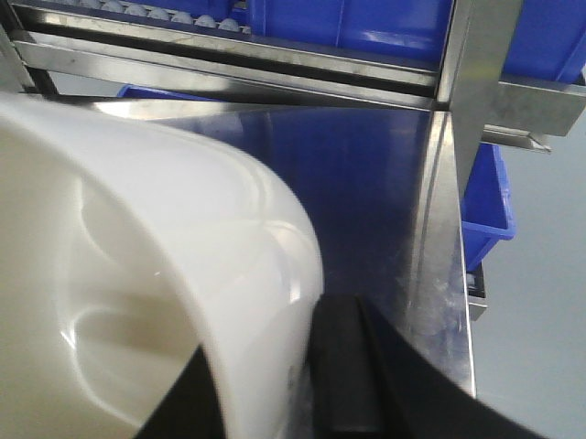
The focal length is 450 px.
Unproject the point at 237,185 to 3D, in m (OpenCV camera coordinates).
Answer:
(-0.013, -0.005, 0.105)

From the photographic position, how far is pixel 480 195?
1.131 m

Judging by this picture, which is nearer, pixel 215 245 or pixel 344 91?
pixel 215 245

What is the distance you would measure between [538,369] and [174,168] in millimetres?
1300

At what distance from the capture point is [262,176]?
119 millimetres

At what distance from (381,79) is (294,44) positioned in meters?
0.121

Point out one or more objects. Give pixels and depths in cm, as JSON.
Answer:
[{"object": "steel counter", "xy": [385, 183], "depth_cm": 49.8}, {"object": "white bin", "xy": [137, 273], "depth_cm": 16.9}]

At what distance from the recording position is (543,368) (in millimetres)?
1147

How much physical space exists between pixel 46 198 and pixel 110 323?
0.051 meters

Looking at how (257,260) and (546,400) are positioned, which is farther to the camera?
(546,400)

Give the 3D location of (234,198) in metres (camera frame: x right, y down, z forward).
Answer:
(-0.013, -0.001, 0.099)

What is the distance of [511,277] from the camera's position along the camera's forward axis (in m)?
1.294

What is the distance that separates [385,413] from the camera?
7.6 centimetres

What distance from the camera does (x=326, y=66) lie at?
1.947ft

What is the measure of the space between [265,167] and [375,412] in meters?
0.070

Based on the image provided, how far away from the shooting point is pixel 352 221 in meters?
0.460

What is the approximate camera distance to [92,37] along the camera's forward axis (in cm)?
63.7

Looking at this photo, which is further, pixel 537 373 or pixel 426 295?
pixel 537 373
